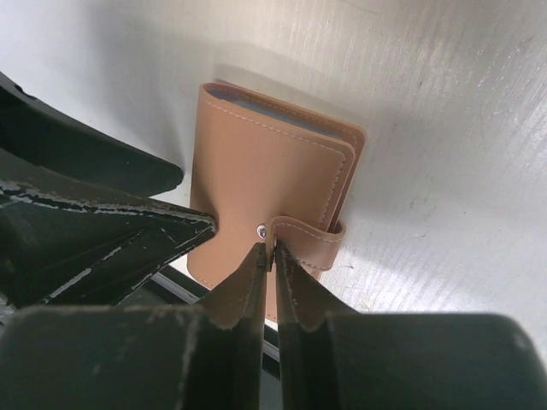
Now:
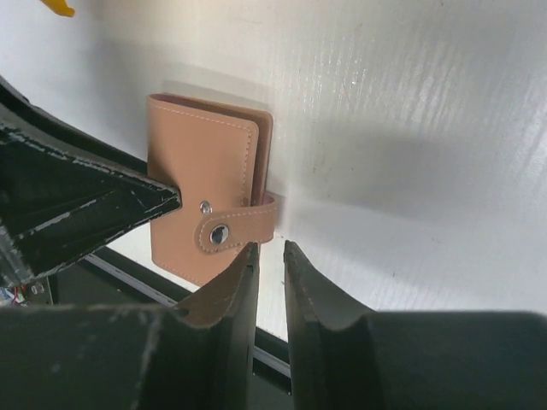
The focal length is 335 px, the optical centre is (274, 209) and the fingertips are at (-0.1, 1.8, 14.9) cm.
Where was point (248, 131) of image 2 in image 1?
[342, 155]
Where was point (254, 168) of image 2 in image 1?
[339, 197]
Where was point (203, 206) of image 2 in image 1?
[260, 229]
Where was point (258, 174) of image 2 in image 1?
[340, 202]
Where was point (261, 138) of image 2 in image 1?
[354, 163]
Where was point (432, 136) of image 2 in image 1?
out of view
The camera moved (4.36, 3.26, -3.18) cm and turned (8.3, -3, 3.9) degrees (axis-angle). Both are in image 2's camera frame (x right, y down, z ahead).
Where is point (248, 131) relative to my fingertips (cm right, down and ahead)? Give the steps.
Same point in image 1: (342, 155)
Lens distortion: small
Without the rotation = (342, 155) rotated by (-8.3, 3, -3.9) degrees = (357, 199)
Disparity in x = 357 - 248 = 109 px
Pixels from centre = 357 - 274 = 83 px
Depth = (focal length * move right - pixels from centre * move ahead) / disparity = (335 * 4.36 - 83 * (-3.18)) / 109 = (1460.6 - (-263.94)) / 109 = 1724.54 / 109 = 15.8 cm
Right of the camera = (x - centre x) * depth / focal length = (248 - 274) * 15.8 / 335 = -1.2 cm
Down from the camera = (y - centre y) * depth / focal length = (131 - 209) * 15.8 / 335 = -3.7 cm
Offset = (right, down, depth) - fingertips = (-1.2, -3.7, 15.8) - (-0.1, 1.8, 14.9) = (-1.1, -5.5, 0.9) cm
Would closing now pinch that exact spot? no
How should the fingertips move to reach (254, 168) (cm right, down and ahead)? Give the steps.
Same point in image 1: (339, 197)
Lens distortion: small
Without the rotation = (339, 197) rotated by (-8.3, 3, -3.9) degrees = (358, 241)
Disparity in x = 358 - 254 = 104 px
Pixels from centre = 358 - 274 = 84 px
Depth = (focal length * move right - pixels from centre * move ahead) / disparity = (335 * 4.36 - 84 * (-3.18)) / 104 = (1460.6 - (-267.12)) / 104 = 1727.72 / 104 = 16.6 cm
Right of the camera = (x - centre x) * depth / focal length = (254 - 274) * 16.6 / 335 = -1.0 cm
Down from the camera = (y - centre y) * depth / focal length = (168 - 209) * 16.6 / 335 = -2.0 cm
Offset = (right, down, depth) - fingertips = (-1.0, -2.0, 16.6) - (-0.1, 1.8, 14.9) = (-0.9, -3.8, 1.7) cm
Would closing now pinch that exact spot? no
